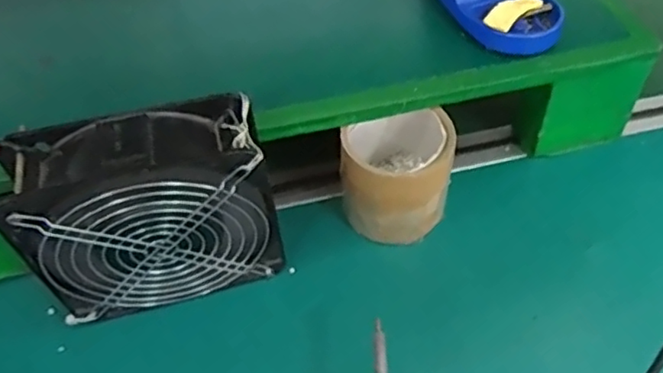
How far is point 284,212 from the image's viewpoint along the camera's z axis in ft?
1.664

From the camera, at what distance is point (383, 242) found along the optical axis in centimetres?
48.9

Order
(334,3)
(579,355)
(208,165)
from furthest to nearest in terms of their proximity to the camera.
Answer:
(334,3)
(579,355)
(208,165)

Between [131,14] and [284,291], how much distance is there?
264 mm

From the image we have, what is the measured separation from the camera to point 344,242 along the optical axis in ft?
1.618

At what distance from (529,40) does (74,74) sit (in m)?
0.346

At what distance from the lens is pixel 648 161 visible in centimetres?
51.4

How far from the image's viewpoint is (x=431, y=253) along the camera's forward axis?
1.587ft

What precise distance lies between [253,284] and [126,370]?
0.102 metres

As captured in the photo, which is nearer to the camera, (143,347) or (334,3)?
(143,347)

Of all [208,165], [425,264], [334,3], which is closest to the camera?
[208,165]

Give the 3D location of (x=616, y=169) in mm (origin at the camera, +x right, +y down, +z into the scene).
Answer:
(252, -15, 515)

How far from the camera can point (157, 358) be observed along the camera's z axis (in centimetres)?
43.8

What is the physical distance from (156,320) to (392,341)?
17.2cm

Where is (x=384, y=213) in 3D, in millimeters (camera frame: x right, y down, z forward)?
(39, 20, 446)

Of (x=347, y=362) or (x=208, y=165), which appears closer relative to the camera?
(x=208, y=165)

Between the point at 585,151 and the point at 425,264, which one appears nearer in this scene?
the point at 425,264

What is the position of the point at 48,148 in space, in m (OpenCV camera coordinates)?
(-0.167, -0.023, 0.382)

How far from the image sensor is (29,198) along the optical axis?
1.147ft

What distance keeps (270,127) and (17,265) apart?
0.216 meters

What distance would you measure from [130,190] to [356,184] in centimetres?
15.9

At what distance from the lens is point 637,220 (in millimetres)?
483

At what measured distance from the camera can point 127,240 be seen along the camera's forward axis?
39.3cm
